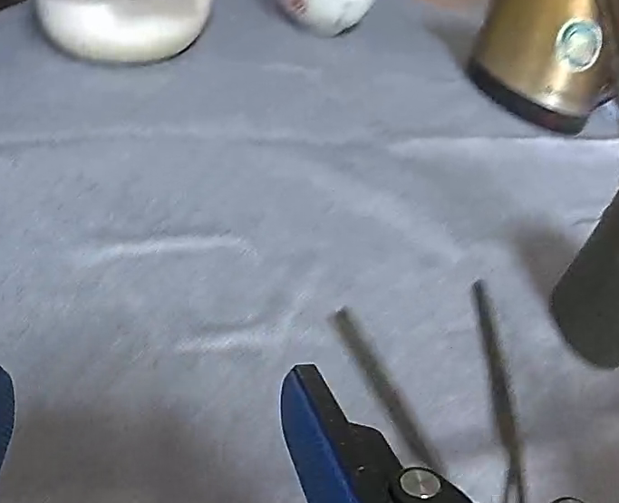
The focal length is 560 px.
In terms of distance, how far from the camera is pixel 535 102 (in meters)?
0.518

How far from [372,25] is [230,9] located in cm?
17.0

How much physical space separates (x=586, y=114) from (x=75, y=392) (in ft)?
1.805

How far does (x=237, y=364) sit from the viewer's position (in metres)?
0.266

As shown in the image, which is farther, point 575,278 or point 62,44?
point 62,44

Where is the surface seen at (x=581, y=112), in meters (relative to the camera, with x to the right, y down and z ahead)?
(0.297, -0.137, 0.528)

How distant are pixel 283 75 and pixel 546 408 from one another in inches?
13.72

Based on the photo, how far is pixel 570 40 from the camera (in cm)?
47.3

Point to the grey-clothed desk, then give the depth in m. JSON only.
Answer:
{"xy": [127, 209], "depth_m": 0.321}

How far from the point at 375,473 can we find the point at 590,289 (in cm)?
27.9

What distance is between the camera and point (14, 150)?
0.333 metres

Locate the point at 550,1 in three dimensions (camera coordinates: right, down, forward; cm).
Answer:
(24.9, -22.8, 46.6)

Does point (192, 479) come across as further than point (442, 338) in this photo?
No

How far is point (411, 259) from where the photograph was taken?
0.350 m

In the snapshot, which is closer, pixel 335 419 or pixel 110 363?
pixel 335 419

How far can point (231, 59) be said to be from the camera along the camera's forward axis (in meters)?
0.486

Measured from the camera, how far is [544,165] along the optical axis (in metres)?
0.483

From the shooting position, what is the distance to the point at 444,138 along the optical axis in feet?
1.532
